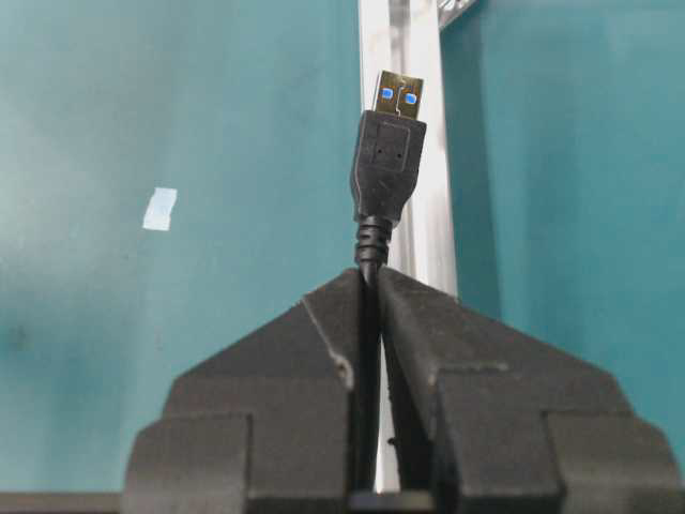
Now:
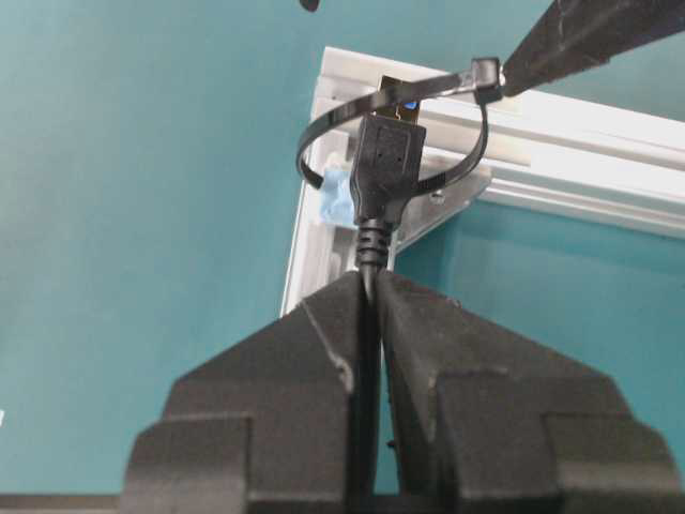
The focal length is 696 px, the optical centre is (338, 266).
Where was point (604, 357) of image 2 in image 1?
[623, 78]
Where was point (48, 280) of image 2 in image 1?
[190, 97]
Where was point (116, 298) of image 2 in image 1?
[240, 101]
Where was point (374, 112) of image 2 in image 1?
moved
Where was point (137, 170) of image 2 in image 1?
[236, 15]
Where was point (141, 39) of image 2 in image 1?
out of view
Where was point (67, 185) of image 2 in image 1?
[190, 34]
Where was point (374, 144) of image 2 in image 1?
moved
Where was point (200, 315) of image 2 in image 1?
[303, 102]
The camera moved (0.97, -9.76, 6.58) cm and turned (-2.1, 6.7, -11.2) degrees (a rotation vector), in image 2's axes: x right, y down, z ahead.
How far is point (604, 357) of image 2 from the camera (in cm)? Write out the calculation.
Match in image 1: (623, 78)
Lens distortion: small
Without the rotation = (623, 78) rotated by (2.1, -6.7, 11.2) degrees = (566, 109)
Parallax in y = 109 − 357 = -248 px
Pixels from centre = 109 − 266 = -157 px
Depth = (focal length × move down − pixels from centre × move ahead) / parallax = (696 × (-9.76) − (-157) × 6.58) / (-248) = (-6792.96 − (-1033.06)) / (-248) = -5759.9 / (-248) = 23.2 cm
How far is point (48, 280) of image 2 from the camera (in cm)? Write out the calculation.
Match in image 1: (190, 97)
Lens distortion: small
Without the rotation = (190, 97) rotated by (2.1, -6.7, 11.2) degrees = (141, 30)
Parallax in y = 30 − 280 = -250 px
Pixels from centre = 30 − 266 = -236 px
Depth = (focal length × move down − pixels from centre × move ahead) / parallax = (696 × (-9.76) − (-236) × 6.58) / (-250) = (-6792.96 − (-1552.88)) / (-250) = -5240.08 / (-250) = 21.0 cm
